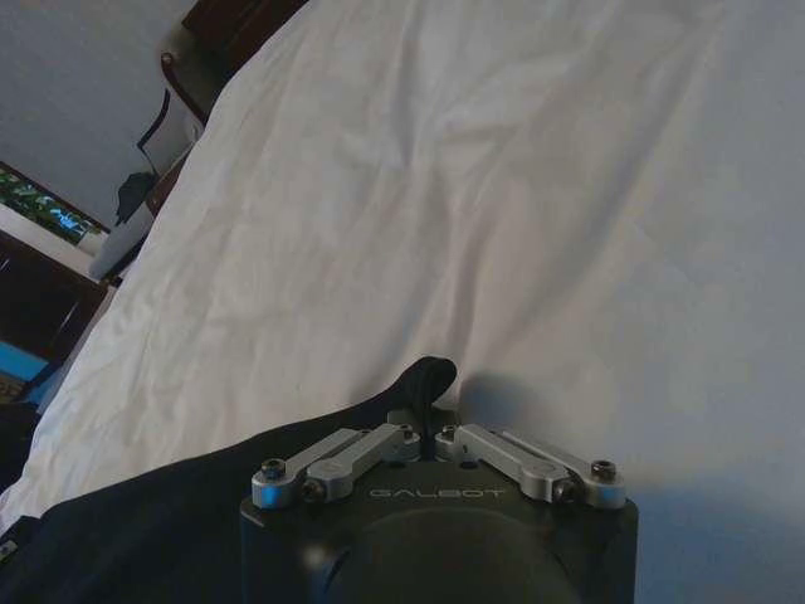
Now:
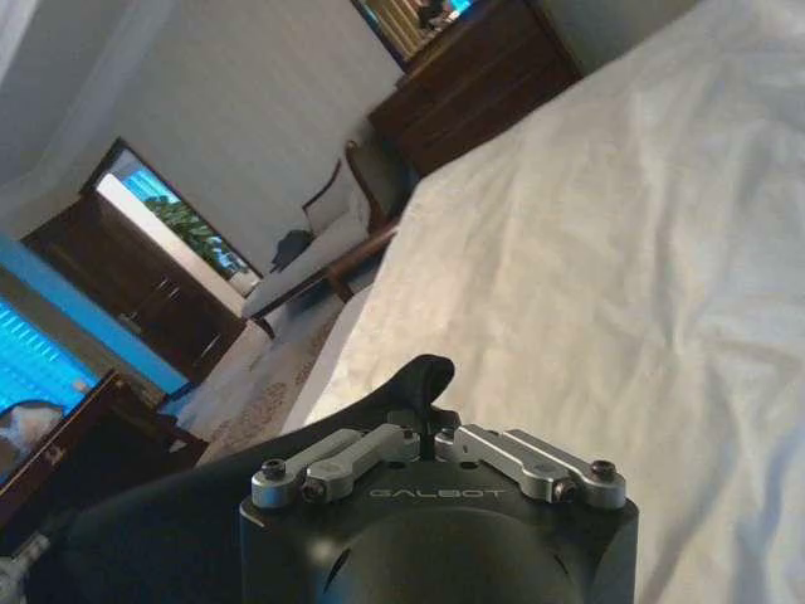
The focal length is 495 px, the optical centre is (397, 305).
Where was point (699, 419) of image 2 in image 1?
[414, 233]
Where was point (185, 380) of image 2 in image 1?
[44, 362]
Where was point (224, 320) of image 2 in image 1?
[80, 288]
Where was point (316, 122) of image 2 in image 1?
[129, 39]
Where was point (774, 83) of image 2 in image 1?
out of view
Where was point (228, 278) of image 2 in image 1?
[76, 241]
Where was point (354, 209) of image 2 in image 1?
[192, 138]
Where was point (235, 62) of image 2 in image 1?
out of view
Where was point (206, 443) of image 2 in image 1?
hidden
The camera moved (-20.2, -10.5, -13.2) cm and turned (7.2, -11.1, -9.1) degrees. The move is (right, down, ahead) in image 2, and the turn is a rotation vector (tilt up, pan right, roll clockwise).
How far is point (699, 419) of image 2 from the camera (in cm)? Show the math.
Same point in image 1: (414, 233)
Lens distortion: small
With the camera's turn undone = (414, 233) rotated by (-7.2, 11.1, 9.1) degrees = (517, 306)
Shift in x = 517 − 699 = -182 px
Pixels from centre = 517 − 397 = 120 px
Depth = (focal length × move right − pixels from centre × move ahead) ÷ shift = (495 × (-20.2) − 120 × (-13.2)) ÷ (-182) = (-9999 − (-1584)) ÷ (-182) = -8415 ÷ (-182) = 46.2 cm
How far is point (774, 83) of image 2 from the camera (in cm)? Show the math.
Same point in image 1: out of view, so can't triangulate
Estimated depth ≈ 73.4 cm
